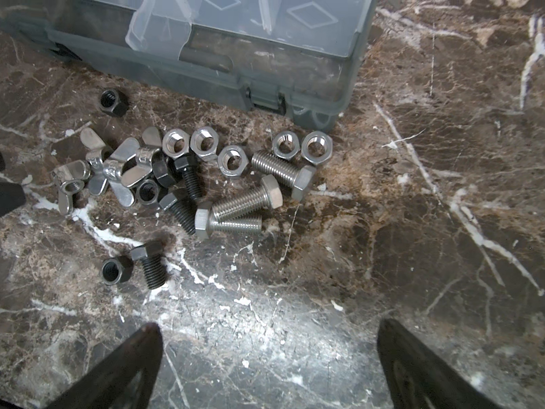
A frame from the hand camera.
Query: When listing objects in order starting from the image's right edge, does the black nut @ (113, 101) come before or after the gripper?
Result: after
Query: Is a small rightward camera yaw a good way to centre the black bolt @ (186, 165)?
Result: no
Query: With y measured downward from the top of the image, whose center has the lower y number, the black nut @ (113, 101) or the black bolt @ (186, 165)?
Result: the black nut
